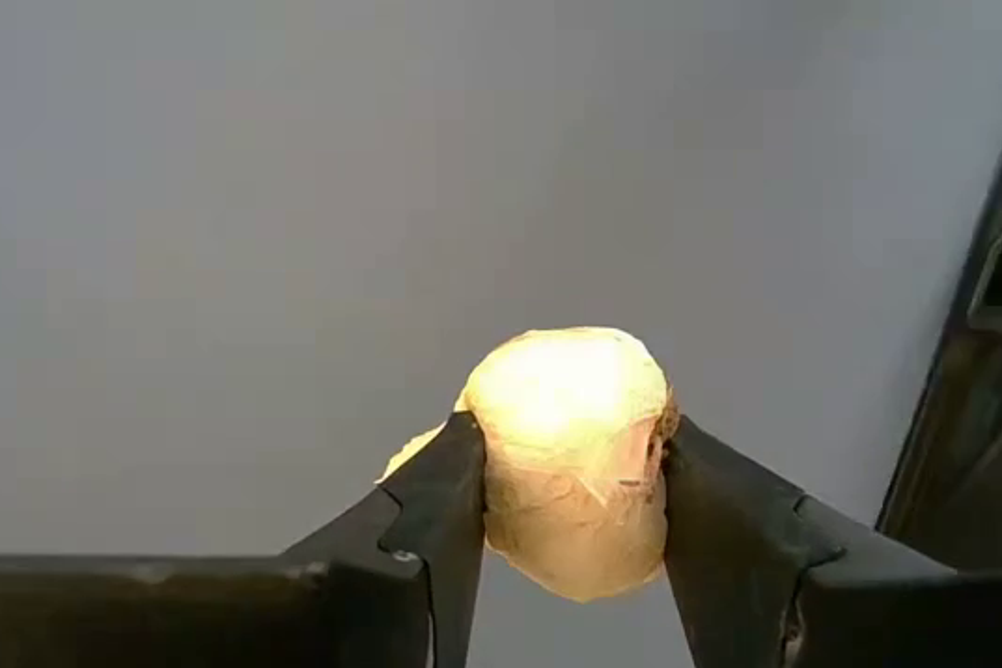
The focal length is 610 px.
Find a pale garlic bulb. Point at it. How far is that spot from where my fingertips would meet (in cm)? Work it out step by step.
Where the fingertips would meet: at (556, 448), depth ≈ 11.0 cm
Pale garlic bulb: at (571, 458), depth ≈ 8.7 cm
Forward = object depth − fingertip depth = 8.7 − 11.0 = -2.3 cm
Right of the fingertips ≈ 0.0 cm
Down from the fingertips ≈ -0.3 cm
Total distance = √(forward² + right² + down²) = √((-2.3)² + 0.0² + (-0.3)²) = 2.3 cm
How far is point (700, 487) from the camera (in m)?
0.076
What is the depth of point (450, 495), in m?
0.075
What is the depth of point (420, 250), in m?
0.220
